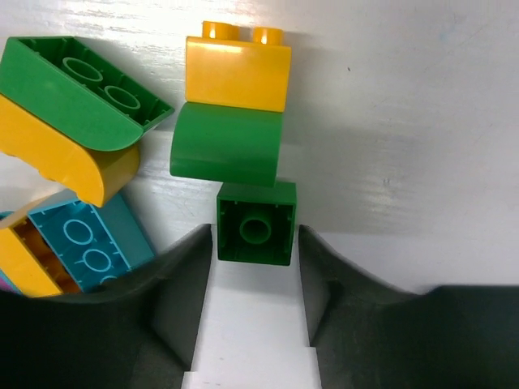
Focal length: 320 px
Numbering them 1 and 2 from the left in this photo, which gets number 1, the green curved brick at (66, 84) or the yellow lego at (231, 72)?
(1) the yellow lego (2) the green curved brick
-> (2) the green curved brick
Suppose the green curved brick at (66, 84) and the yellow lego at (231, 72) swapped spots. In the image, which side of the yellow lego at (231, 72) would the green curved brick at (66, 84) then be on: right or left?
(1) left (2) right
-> (2) right
